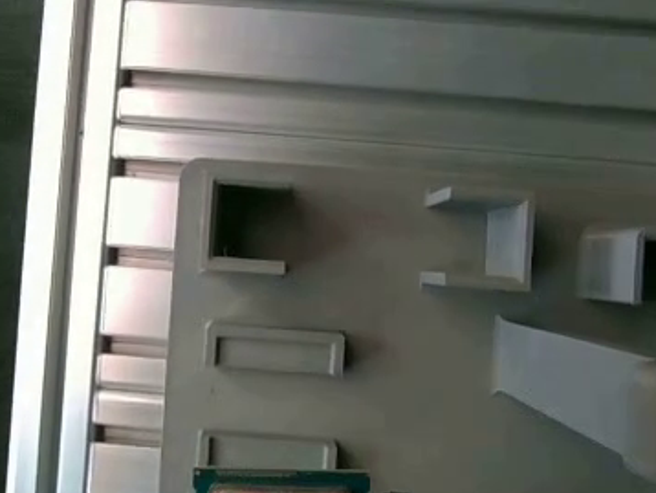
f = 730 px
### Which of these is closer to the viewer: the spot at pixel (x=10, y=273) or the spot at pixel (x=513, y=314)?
the spot at pixel (x=513, y=314)

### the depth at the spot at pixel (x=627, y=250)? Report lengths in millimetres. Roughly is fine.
about 296 millimetres

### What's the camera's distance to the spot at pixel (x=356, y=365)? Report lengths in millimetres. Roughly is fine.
about 320 millimetres

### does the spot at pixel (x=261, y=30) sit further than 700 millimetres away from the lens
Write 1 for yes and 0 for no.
0

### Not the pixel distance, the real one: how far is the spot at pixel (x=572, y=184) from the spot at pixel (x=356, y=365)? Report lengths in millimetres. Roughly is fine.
about 125 millimetres

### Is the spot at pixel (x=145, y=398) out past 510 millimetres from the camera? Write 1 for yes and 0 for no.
0

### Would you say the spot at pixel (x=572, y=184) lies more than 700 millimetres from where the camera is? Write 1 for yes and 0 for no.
0

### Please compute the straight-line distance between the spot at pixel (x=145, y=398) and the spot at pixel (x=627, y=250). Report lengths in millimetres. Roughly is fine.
about 208 millimetres

